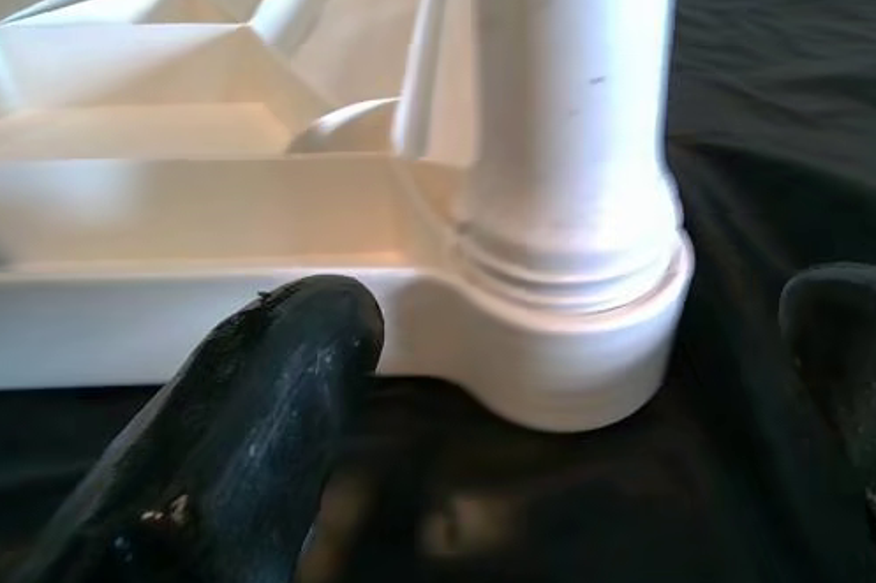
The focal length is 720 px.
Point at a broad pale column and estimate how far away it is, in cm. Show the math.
Pixel: (568, 214)
Edge pixels: (480, 64), (665, 66)
Size in pixels = sqrt((665 - 480)^2 + (66 - 64)^2) = 185 px
Physical size: about 3.3 cm
Distance = focal length * physical size / size in pixels = 720 * 3.3 / 185 = 12.8 cm
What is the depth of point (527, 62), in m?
0.12
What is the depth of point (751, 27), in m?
0.42
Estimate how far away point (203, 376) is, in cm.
6.8
